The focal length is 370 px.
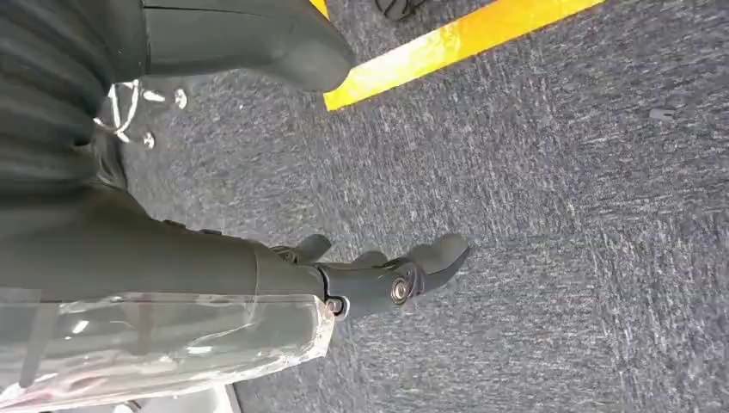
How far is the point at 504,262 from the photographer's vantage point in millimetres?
656

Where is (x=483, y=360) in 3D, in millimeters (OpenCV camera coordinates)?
(230, 293, 720)

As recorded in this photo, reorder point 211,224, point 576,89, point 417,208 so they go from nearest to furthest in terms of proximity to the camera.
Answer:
point 576,89
point 417,208
point 211,224

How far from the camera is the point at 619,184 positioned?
0.537 metres

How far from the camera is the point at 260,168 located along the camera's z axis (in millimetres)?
927

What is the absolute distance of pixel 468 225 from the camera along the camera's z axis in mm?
676

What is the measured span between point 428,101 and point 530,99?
170 millimetres

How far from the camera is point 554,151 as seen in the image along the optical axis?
22.57 inches

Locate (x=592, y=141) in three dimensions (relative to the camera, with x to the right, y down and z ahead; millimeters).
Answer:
(334, -100, 543)

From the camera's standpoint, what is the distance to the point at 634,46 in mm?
491

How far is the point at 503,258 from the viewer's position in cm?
65.5

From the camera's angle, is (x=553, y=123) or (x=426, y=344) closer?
(x=553, y=123)

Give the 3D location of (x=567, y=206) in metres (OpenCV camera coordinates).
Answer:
(0.318, -0.005, 0.581)

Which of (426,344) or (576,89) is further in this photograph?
(426,344)

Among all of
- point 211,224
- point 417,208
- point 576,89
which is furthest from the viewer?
point 211,224

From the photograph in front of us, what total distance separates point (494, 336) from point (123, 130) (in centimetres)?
125.6

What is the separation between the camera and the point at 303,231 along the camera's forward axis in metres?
0.896

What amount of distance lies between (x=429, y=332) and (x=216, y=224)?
0.674 metres

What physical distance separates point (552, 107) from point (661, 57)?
5.43 inches

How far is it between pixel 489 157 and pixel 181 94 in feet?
2.784

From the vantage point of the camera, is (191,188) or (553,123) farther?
(191,188)

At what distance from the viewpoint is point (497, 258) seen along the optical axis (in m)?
0.661

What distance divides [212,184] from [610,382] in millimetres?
1003
